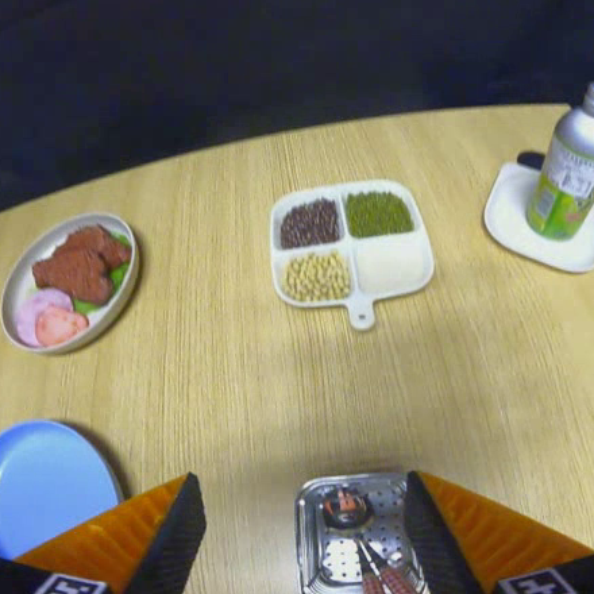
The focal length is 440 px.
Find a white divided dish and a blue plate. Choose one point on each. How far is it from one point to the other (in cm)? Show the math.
White divided dish: at (392, 263), depth ≈ 42.1 cm
Blue plate: at (43, 486), depth ≈ 35.0 cm
Gap in the image plane ≈ 42.6 cm
Depth gap = 42.1 - 35.0 = 7.1 cm
Total distance = sqrt(gap in the image plane^2 + depth gap^2) = sqrt(42.6^2 + 7.1^2) = 43.2 cm
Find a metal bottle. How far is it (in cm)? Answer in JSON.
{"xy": [583, 138], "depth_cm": 28.7}
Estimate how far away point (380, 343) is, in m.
0.39
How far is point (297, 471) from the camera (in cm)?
34.2
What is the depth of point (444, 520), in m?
0.11
